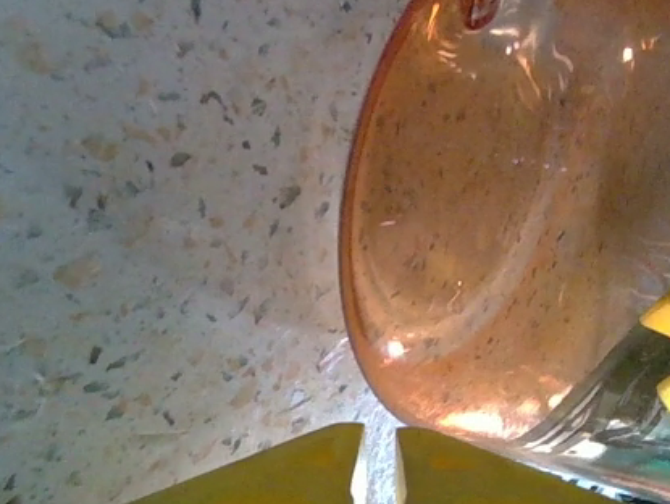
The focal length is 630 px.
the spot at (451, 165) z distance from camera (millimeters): 125
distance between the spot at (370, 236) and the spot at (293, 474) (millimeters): 49
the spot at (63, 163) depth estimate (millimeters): 70
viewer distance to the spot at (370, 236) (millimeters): 113
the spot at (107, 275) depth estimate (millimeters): 78
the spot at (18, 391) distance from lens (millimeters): 75
